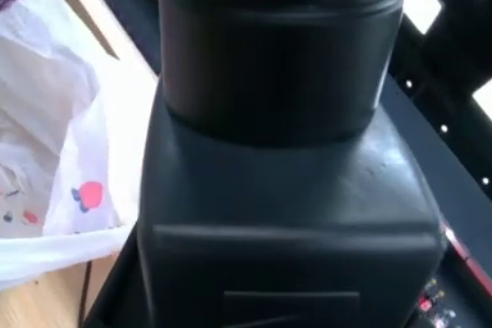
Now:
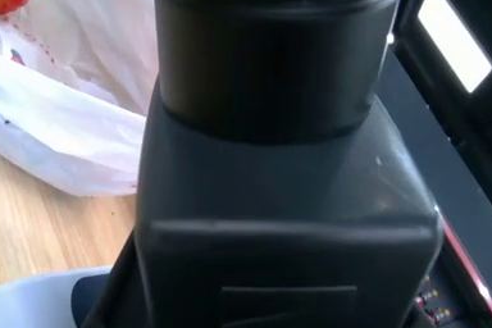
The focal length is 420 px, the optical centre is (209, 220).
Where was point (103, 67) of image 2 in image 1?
[12, 120]
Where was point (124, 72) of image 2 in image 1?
[35, 123]
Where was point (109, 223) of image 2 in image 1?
[32, 298]
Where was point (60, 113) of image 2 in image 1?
out of view
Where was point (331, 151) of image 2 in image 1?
on the gripper
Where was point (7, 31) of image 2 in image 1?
out of view
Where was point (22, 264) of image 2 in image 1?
out of view
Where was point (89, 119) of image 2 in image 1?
out of view
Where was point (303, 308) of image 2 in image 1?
on the gripper
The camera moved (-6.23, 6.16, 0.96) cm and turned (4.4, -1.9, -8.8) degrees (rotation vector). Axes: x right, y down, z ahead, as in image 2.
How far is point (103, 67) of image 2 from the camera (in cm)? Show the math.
Match in image 1: (12, 120)
Lens distortion: small
Without the rotation = (12, 120) rotated by (-4.4, 1.9, 8.8) degrees = (46, 128)
Disparity in y = 128 - 67 = 61 px
Pixels from centre = 128 - 220 = -92 px
Depth = (focal length * move down - pixels from centre * move ahead) / disparity = (420 * 6.16 - (-92) * 0.96) / 61 = (2587.2 - (-88.32)) / 61 = 2675.52 / 61 = 43.9 cm
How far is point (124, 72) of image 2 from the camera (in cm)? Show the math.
Match in image 1: (35, 123)
Lens distortion: small
Without the rotation = (35, 123) rotated by (-4.4, 1.9, 8.8) degrees = (68, 134)
Disparity in y = 134 - 72 = 62 px
Pixels from centre = 134 - 220 = -86 px
Depth = (focal length * move down - pixels from centre * move ahead) / disparity = (420 * 6.16 - (-86) * 0.96) / 62 = (2587.2 - (-82.56)) / 62 = 2669.76 / 62 = 43.1 cm
